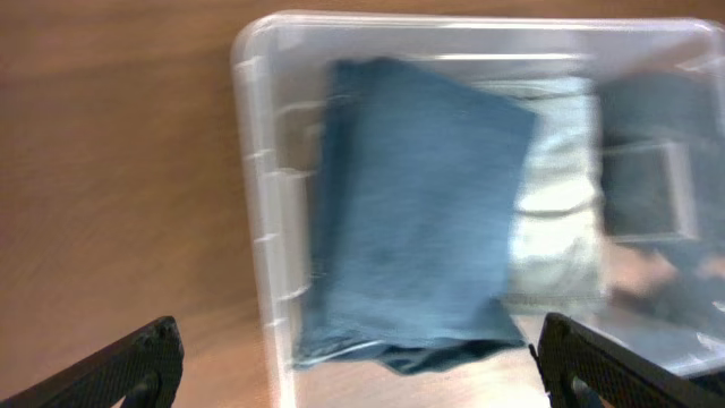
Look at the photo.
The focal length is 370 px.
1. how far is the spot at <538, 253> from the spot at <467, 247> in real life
It comes to 110 mm.
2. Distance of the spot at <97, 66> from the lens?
Its depth is about 330 mm.
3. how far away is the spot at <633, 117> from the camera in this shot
Approximately 357 mm.
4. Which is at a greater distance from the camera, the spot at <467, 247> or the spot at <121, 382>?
The spot at <467, 247> is the more distant one.
